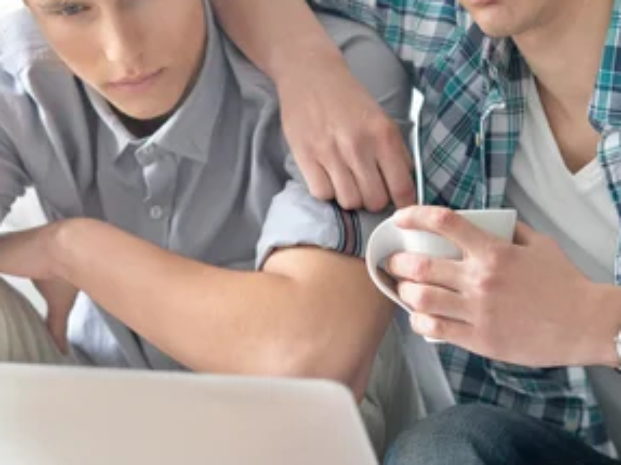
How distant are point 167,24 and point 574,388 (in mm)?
544

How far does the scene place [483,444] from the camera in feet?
5.00

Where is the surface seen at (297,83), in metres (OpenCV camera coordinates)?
(-0.01, -0.15, 1.67)

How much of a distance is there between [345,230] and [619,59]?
32 centimetres

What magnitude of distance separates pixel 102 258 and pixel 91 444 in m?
0.57

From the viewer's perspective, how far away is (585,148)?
1.72 m

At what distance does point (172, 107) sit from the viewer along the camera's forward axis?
5.72 feet

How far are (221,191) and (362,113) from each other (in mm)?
231

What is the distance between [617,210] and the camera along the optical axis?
165 cm

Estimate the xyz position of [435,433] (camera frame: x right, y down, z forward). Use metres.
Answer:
(0.11, 0.18, 1.53)

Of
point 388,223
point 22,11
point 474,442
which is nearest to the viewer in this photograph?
point 388,223

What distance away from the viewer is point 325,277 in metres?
1.59

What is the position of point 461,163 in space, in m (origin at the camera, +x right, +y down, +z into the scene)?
(0.16, -0.07, 1.72)

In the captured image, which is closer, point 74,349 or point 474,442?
point 474,442

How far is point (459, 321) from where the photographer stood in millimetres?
1348

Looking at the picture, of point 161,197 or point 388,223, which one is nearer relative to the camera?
point 388,223

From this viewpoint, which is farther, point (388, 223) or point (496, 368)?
point (496, 368)

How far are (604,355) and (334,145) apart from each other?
36 cm

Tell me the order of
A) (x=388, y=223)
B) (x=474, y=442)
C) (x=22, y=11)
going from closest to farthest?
1. (x=388, y=223)
2. (x=474, y=442)
3. (x=22, y=11)

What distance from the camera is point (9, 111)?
177cm

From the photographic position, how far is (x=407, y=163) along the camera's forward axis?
1.63 m

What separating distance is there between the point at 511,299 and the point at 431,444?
0.23 m

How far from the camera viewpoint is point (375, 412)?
1.83m
